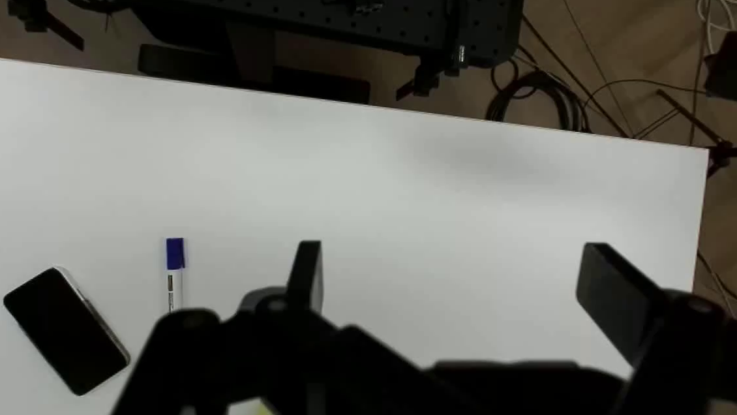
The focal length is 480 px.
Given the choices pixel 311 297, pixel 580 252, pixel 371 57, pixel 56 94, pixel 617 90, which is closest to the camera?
pixel 311 297

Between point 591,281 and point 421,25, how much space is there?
0.48 m

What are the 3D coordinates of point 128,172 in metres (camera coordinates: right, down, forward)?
(-0.286, -0.042, 0.566)

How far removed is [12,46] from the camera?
120.8 centimetres

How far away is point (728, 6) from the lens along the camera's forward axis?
61.27 inches

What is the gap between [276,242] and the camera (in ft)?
1.99

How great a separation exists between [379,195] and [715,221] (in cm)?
150.2

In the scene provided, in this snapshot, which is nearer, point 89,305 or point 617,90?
point 89,305

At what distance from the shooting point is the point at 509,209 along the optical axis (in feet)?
2.18

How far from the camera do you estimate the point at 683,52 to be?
5.081 ft

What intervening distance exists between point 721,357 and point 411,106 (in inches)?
53.02

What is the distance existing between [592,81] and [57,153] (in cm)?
145.7

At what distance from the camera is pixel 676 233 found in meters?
0.72

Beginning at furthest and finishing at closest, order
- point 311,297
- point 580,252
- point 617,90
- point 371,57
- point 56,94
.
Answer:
point 617,90
point 371,57
point 580,252
point 56,94
point 311,297

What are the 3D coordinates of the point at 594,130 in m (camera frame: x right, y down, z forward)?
(0.709, -0.241, 1.508)

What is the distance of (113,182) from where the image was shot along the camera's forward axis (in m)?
0.56

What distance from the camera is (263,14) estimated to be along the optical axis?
1.770 ft

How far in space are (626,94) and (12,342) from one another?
1646mm

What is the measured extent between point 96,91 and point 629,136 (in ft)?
4.96

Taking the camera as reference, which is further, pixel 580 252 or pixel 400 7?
pixel 580 252

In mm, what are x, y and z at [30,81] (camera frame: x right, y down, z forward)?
(-384, -143, 539)

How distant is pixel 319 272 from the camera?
5.64 inches
